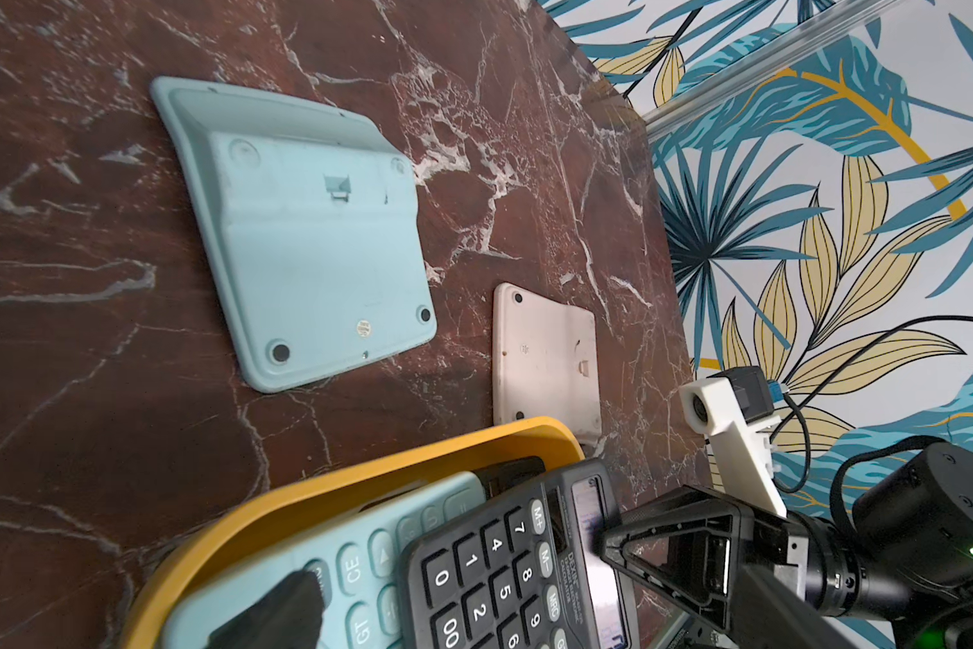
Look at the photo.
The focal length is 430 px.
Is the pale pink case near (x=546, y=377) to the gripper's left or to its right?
The answer is right.

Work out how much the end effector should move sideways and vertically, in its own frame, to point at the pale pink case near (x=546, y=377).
It's 0.7 inches to the right and 3.9 inches down in the gripper's frame.

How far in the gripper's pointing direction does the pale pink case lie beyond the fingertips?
Approximately 9.8 inches.

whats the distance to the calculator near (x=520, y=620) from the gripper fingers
I'd put it at 5.6 inches.

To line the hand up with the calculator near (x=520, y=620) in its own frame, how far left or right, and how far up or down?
The in-plane displacement from the gripper axis to the calculator near (x=520, y=620) amounts to 0.1 inches to the left and 4.9 inches down.

